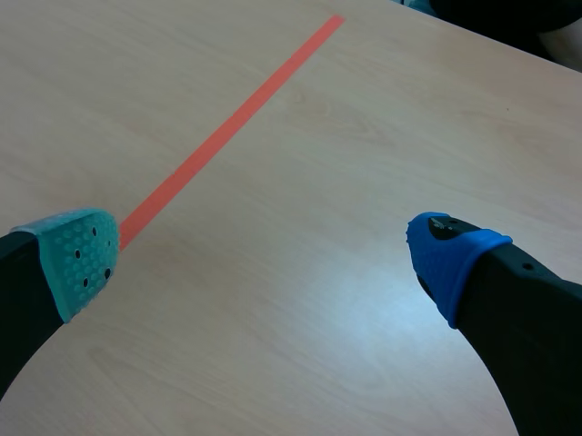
**Question:** Looking at this photo, is point 450,421 or point 192,110 farther from where the picture was taken?
**Answer:** Looks like point 192,110.

**Question:** Which is the closer of the two, point 40,249 or point 142,381?
**Answer:** Point 40,249 sits closer.

**Question:** what depth is point 81,323 at
**Answer:** The depth is 28.1 centimeters.

**Question:** distance camera point 149,352
**Answer:** 27.5 centimeters from the camera.

**Question:** Estimate depth: point 512,363.
**Answer:** I'd say 7.3 centimeters.

**Question:** Measure point 40,249 to point 450,421, straight line.
**Answer:** Looks like 29.9 centimeters.

